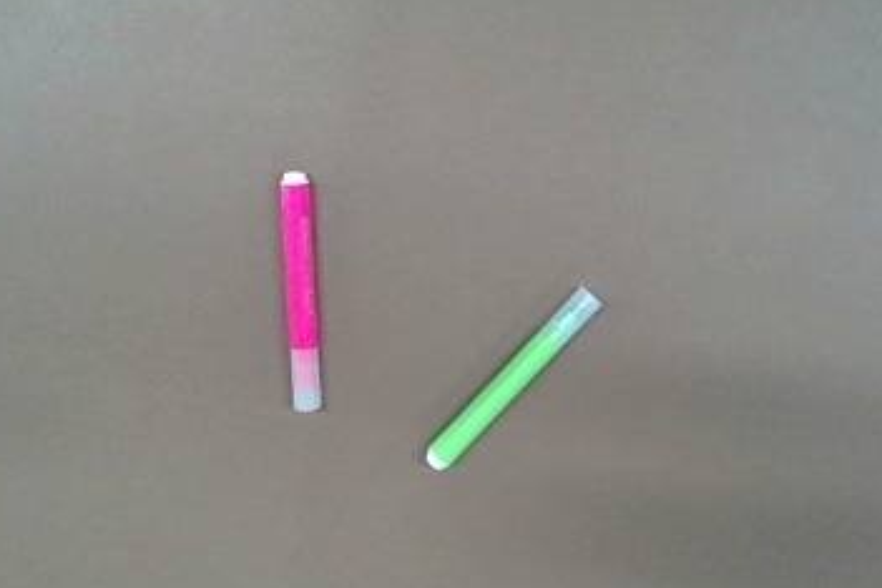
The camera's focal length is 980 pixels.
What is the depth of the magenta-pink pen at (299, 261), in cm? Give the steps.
Real size ≈ 13.3 cm
Edges: (295, 171), (308, 410)
Apparent size = √((308 - 295)² + (410 - 171)²) = 239 px
Distance = focal length · real size / apparent size = 980 · 13.3 / 239 = 54.5 cm
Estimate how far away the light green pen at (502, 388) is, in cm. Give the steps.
Real size ≈ 13.4 cm
Edges: (430, 465), (593, 294)
Apparent size = √((593 - 430)² + (465 - 294)²) = 236 px
Distance = focal length · real size / apparent size = 980 · 13.4 / 236 = 55.6 cm
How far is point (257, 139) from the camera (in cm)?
53.1
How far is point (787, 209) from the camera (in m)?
0.540
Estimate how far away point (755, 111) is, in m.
0.530
